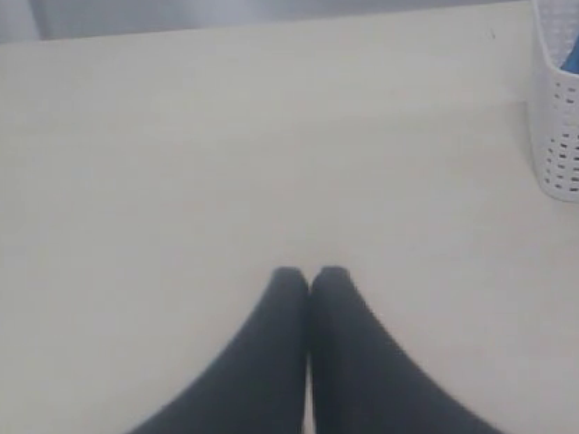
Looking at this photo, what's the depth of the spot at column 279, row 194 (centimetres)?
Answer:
About 45.9 cm
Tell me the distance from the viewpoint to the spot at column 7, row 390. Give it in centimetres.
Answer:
About 35.4 cm
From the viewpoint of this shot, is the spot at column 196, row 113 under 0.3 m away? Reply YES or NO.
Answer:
NO
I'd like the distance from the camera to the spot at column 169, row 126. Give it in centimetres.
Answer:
About 53.7 cm
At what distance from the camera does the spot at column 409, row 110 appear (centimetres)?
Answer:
About 53.2 cm
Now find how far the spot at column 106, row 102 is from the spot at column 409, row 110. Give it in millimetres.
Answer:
About 250 mm
